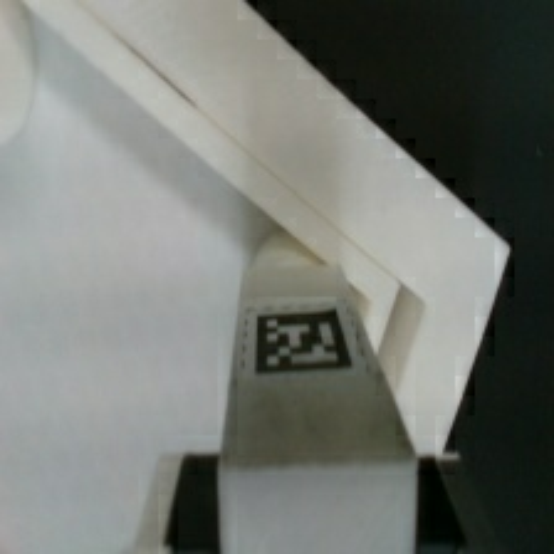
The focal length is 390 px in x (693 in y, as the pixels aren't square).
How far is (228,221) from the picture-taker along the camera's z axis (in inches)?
5.66

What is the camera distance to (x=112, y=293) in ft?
0.479

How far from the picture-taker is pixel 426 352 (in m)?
0.127

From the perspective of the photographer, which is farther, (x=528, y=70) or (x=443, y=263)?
(x=528, y=70)

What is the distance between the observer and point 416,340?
127 millimetres

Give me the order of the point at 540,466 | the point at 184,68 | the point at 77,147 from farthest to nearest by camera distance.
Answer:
the point at 540,466 > the point at 77,147 > the point at 184,68

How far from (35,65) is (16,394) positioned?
70 millimetres

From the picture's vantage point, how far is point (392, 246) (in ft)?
0.398

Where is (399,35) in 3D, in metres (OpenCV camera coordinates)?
(0.042, -0.048, 0.140)

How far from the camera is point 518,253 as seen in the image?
153 millimetres

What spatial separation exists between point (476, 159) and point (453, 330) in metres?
0.044

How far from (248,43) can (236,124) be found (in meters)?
0.013

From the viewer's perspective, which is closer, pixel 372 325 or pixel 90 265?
pixel 372 325

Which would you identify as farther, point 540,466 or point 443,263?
point 540,466

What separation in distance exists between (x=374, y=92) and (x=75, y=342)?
123 mm

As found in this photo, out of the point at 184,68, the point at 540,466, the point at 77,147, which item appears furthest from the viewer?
the point at 540,466

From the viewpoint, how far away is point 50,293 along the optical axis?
0.476 feet

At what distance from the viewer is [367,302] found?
12.4 cm

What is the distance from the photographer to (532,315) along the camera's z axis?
157 mm

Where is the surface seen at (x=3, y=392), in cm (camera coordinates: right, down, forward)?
(-10.6, 2.6, 15.0)

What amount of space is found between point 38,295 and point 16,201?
0.020m

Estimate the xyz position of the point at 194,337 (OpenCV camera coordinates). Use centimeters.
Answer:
(-3.3, 1.4, 15.0)
